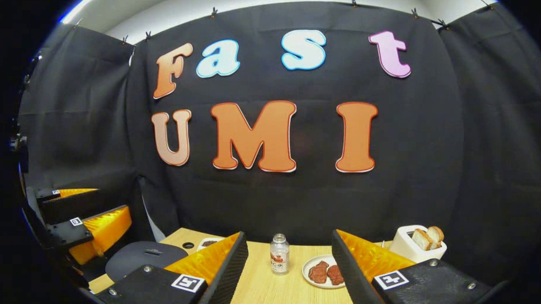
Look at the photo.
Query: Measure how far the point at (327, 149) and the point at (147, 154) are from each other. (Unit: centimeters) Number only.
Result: 85.0
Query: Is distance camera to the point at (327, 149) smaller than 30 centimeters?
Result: no
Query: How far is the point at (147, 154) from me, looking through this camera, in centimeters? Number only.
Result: 81.6
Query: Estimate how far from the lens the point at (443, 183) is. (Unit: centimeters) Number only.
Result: 56.9
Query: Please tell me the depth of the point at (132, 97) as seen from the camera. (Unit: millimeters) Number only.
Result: 772
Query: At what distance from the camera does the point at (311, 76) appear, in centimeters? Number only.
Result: 66.7
